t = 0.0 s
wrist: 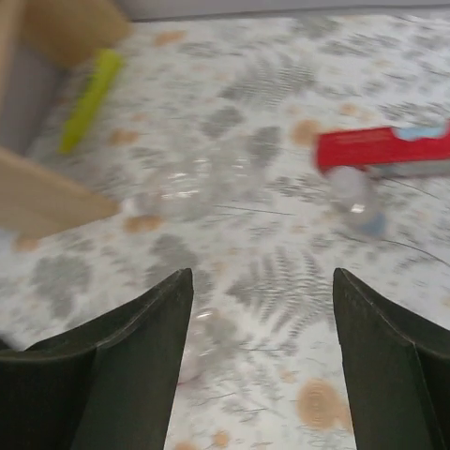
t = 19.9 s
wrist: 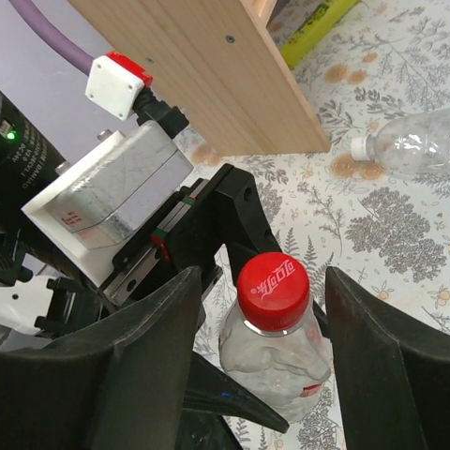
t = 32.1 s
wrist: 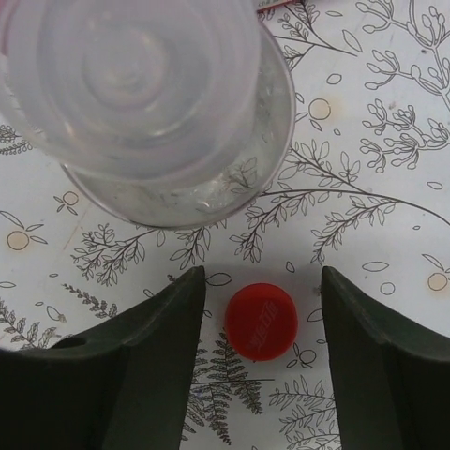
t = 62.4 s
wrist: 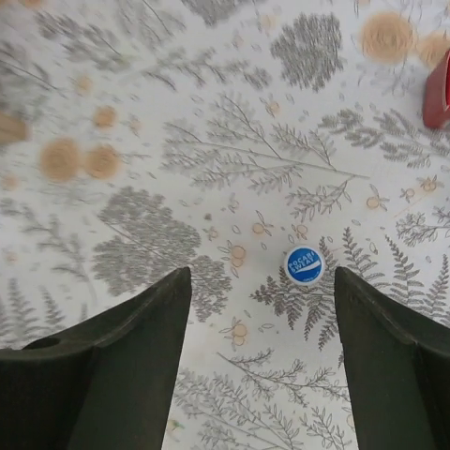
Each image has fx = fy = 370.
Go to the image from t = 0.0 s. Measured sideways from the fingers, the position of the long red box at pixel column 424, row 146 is one hundred forty-nine millimetres to the right.
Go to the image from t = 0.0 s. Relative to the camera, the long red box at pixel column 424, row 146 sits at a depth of three hundred forty-three millimetres.
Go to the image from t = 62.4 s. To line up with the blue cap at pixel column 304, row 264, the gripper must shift right.
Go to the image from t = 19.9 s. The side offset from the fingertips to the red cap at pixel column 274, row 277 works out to five millimetres to the right.
